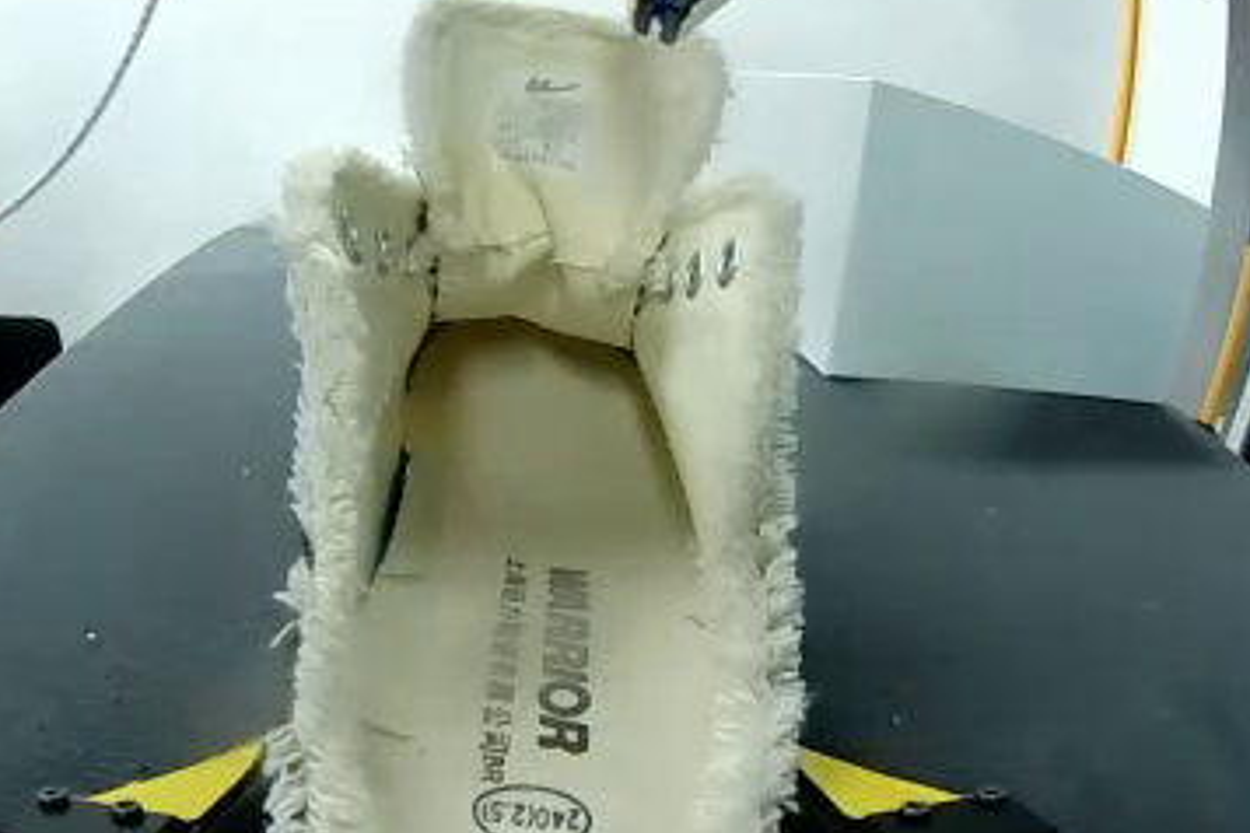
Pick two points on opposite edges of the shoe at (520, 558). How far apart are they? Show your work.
Actual size ≈ 6.5 cm
Opposite edges: (310, 554), (793, 564)
Apparent size = √((793 - 310)² + (564 - 554)²) = 483 px
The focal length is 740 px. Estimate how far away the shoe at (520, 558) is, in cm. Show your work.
Depth = focal length × actual size / apparent size = 740 × 6.5 / 483 = 10.0 cm
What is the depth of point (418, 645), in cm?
12.7
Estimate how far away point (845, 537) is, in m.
0.21
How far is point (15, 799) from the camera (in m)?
0.11
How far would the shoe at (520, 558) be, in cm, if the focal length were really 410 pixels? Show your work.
Depth = focal length × actual size / apparent size = 410 × 6.5 / 483 = 5.5 cm
